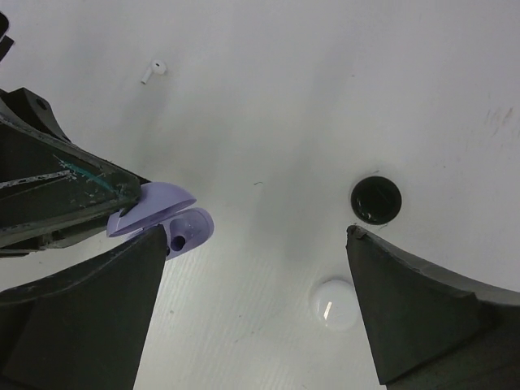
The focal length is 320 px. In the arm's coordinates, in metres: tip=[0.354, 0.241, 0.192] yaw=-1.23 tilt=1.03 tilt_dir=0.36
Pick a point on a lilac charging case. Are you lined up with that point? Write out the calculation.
Lilac charging case: at (163, 203)
Spot straight below the gripper: (264, 236)
Offset right in the image ~ -0.043 m
Offset up in the image ~ 0.013 m
Image right, in the arm's axes = (cos(yaw), sin(yaw)) = (cos(-1.23), sin(-1.23)) = (0.334, -0.942)
Image up, in the arm's axes = (-sin(yaw), cos(yaw)) = (0.942, 0.334)
Move = offset right * image right + offset up * image up = -0.043 * (0.334, -0.942) + 0.013 * (0.942, 0.334) = (-0.002, 0.045) m
Target = tip + move = (0.354, 0.241) + (-0.002, 0.045) = (0.352, 0.286) m
Distance to move = sqrt((-0.002)**2 + 0.045**2) = 0.045 m
Lined up (within 0.02 m)? 0.045 >= 0.02, so no
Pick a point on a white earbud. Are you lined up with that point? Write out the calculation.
White earbud: at (158, 67)
Spot straight below the gripper: (264, 236)
Offset right in the image ~ -0.116 m
Offset up in the image ~ 0.185 m
Image right, in the arm's axes = (cos(yaw), sin(yaw)) = (cos(-1.23), sin(-1.23)) = (0.334, -0.942)
Image up, in the arm's axes = (-sin(yaw), cos(yaw)) = (0.942, 0.334)
Move = offset right * image right + offset up * image up = -0.116 * (0.334, -0.942) + 0.185 * (0.942, 0.334) = (0.136, 0.171) m
Target = tip + move = (0.354, 0.241) + (0.136, 0.171) = (0.490, 0.412) m
Distance to move = sqrt(0.136**2 + 0.171**2) = 0.218 m
Lined up (within 0.02 m)? 0.218 >= 0.02, so no
